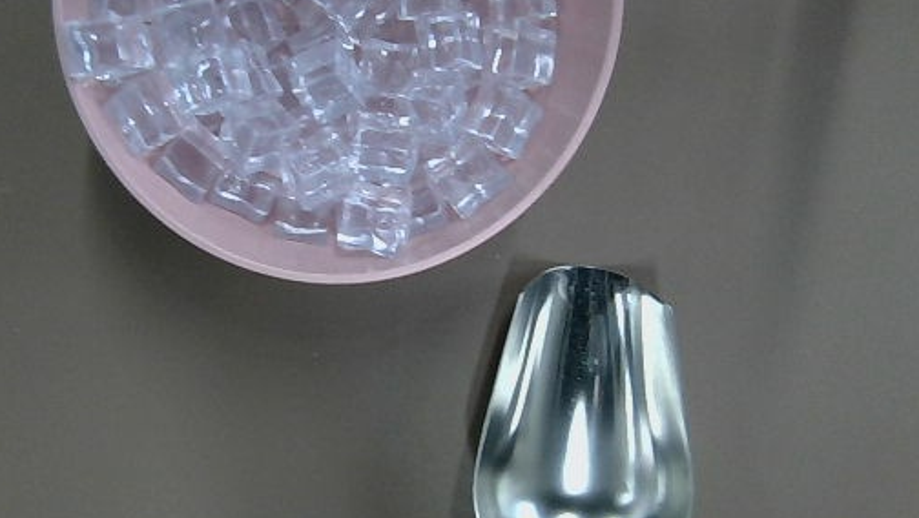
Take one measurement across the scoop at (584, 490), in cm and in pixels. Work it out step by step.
Real size ~ 9.8 cm
Edges: (474, 490), (691, 490)
Size in the image = 691 - 474 = 217 px
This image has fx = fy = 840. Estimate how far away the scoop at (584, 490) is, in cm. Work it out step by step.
Depth = focal length * real size / size in the image = 840 * 9.8 / 217 = 37.9 cm
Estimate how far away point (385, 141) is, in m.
0.33
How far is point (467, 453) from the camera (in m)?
0.41
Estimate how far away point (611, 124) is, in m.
0.39
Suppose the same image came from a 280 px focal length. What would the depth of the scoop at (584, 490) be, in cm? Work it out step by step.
Depth = focal length * real size / size in the image = 280 * 9.8 / 217 = 12.6 cm
